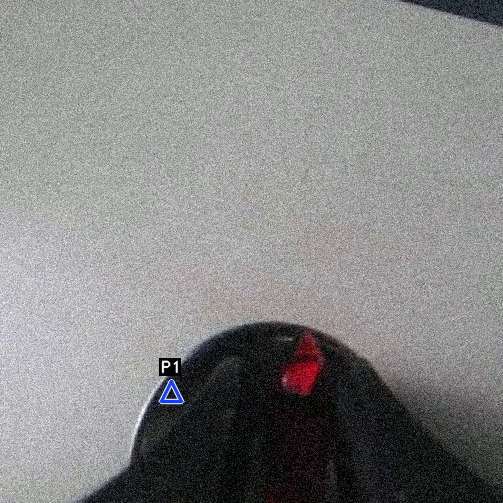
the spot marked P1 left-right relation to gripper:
Left
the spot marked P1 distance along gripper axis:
0.7 inches
